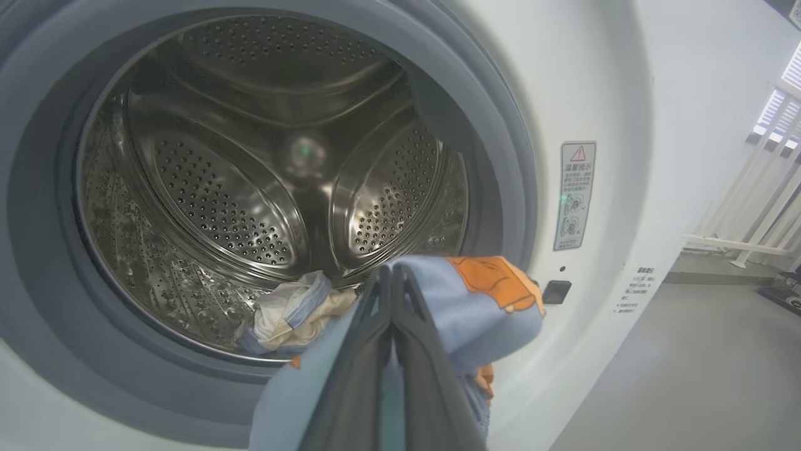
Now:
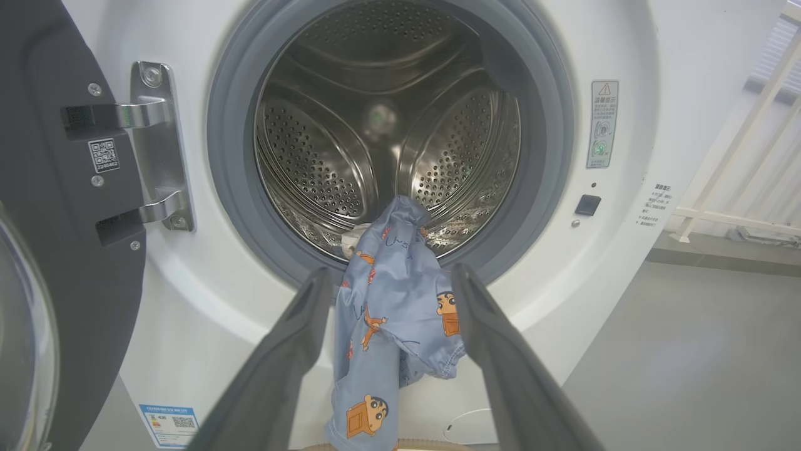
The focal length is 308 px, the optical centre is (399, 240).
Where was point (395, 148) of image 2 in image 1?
[326, 187]
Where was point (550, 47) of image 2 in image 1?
[506, 99]
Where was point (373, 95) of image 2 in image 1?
[294, 127]
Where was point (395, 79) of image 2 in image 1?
[320, 108]
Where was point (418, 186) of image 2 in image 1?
[357, 228]
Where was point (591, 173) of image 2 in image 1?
[559, 256]
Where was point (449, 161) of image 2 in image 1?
[392, 200]
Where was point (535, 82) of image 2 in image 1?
[487, 147]
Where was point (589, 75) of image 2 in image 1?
[558, 137]
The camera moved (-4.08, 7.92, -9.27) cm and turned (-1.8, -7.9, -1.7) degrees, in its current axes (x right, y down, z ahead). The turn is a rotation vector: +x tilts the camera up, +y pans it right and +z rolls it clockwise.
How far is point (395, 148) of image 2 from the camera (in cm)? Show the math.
Match in image 1: (326, 187)
Lens distortion: small
With the camera's turn undone = (326, 187) rotated by (1.8, 7.9, 1.7) degrees = (371, 177)
Shift in y = 177 - 148 = 29 px
Pixels from centre = 177 - 240 = -63 px
Depth = (focal length · move down - pixels from centre · move ahead) / shift = (308 · 7.92 - (-63) · (-9.27)) / 29 = (2439.36 - 584.01) / 29 = 1855.35 / 29 = 64.0 cm
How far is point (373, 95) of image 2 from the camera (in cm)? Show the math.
Match in image 1: (294, 127)
Lens distortion: small
With the camera's turn undone = (294, 127) rotated by (1.8, 7.9, 1.7) degrees = (342, 118)
Shift in x = 342 - 373 = -31 px
Pixels from centre = 342 - 399 = -57 px
Depth = (focal length · move right - pixels from centre · move ahead) / shift = (308 · (-4.08) - (-57) · (-9.27)) / (-31) = (-1256.64 - 528.39) / (-31) = -1785.03 / (-31) = 57.6 cm
